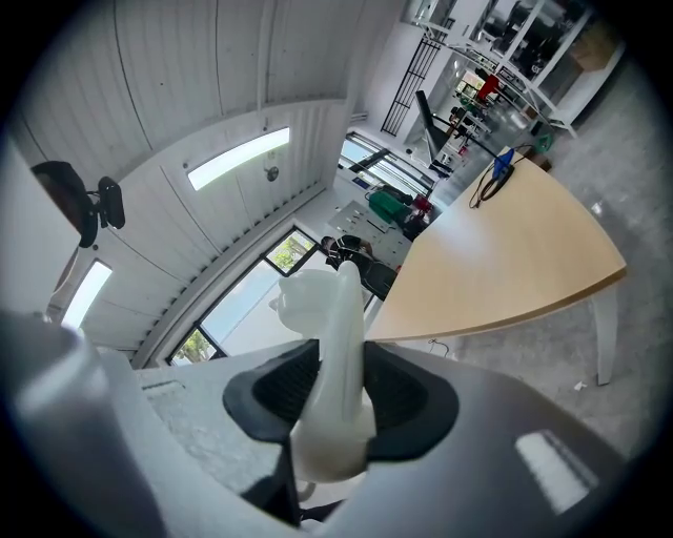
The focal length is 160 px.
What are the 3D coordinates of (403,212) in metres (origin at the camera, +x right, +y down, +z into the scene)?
(1.255, -1.053, 3.094)

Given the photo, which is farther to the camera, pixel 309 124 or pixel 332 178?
pixel 332 178

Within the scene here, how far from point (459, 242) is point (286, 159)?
239.6 cm

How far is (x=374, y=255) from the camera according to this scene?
2.302 meters

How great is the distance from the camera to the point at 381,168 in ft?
15.201

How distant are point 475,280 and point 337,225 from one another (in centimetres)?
216.1

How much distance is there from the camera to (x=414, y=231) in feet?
10.331

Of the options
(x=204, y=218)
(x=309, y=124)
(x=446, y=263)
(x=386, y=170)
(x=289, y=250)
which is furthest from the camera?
(x=386, y=170)

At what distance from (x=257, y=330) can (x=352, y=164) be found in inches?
192.54

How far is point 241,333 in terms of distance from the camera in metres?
2.130

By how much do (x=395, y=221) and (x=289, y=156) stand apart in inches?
91.21

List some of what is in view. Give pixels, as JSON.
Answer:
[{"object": "soap dish", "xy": [332, 347]}]

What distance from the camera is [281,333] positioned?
2298 millimetres

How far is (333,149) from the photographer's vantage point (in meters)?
2.487

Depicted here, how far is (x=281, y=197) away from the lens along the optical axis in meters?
2.536

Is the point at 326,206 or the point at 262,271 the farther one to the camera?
the point at 326,206

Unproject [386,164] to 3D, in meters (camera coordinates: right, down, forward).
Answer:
(1.493, -3.378, 4.813)

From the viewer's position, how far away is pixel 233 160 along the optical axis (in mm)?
1066
